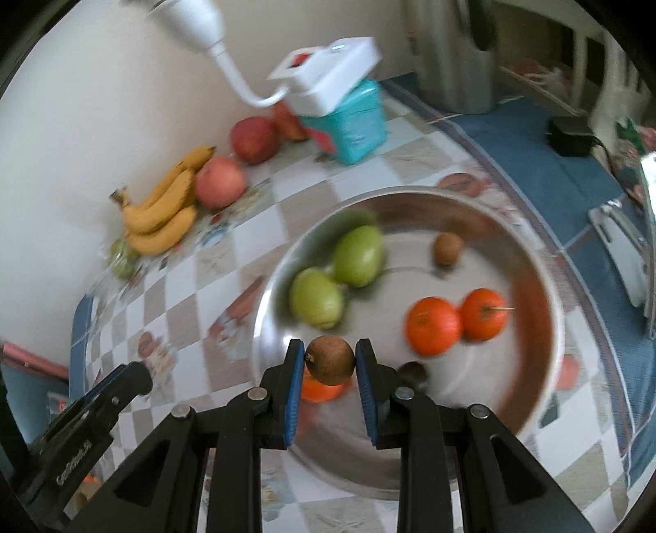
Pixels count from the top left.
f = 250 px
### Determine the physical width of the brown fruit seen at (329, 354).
0.024 meters

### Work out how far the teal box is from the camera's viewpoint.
0.228 meters

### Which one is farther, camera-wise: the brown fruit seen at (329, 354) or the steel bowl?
the steel bowl

